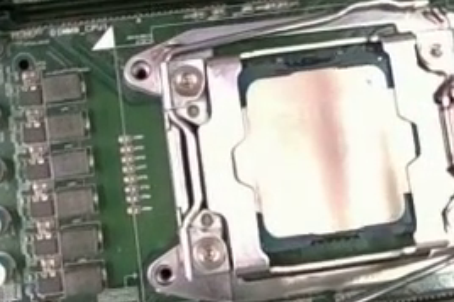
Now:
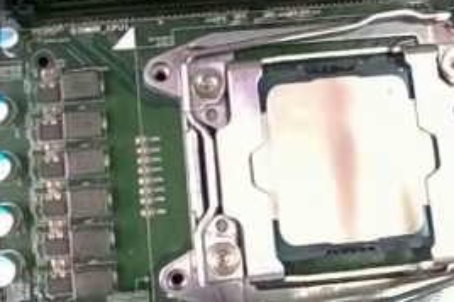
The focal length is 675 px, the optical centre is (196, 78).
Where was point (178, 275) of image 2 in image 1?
[166, 270]
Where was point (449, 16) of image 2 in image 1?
[427, 2]
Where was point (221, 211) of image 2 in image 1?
[205, 206]
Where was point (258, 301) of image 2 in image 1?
[246, 293]
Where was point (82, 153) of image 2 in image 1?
[66, 155]
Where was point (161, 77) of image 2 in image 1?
[142, 75]
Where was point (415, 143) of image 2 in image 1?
[396, 131]
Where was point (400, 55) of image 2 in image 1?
[378, 44]
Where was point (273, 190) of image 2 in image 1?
[256, 184]
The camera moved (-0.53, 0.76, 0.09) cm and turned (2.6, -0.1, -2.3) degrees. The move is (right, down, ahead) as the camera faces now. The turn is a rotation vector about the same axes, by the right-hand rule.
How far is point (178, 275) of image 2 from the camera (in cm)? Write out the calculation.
Same point in image 1: (166, 270)
Lens distortion: small
Without the rotation = (166, 270) rotated by (-2.6, 0.1, 2.3) degrees = (158, 302)
Shift in y = 302 - 275 = 27 px
Pixels from centre = 302 - 78 = 224 px
Depth = (focal length * move down - pixels from centre * move ahead) / shift = (675 * 0.76 - 224 * 0.09) / 27 = (513 - 20.16) / 27 = 492.84 / 27 = 18.3 cm
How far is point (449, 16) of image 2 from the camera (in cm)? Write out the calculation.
Same point in image 1: (427, 2)
Lens distortion: small
Without the rotation = (427, 2) rotated by (-2.6, 0.1, 2.3) degrees = (430, 42)
Shift in y = 42 - 16 = 26 px
Pixels from centre = 42 - 78 = -36 px
Depth = (focal length * move down - pixels from centre * move ahead) / shift = (675 * 0.76 - (-36) * 0.09) / 26 = (513 - (-3.24)) / 26 = 516.24 / 26 = 19.9 cm
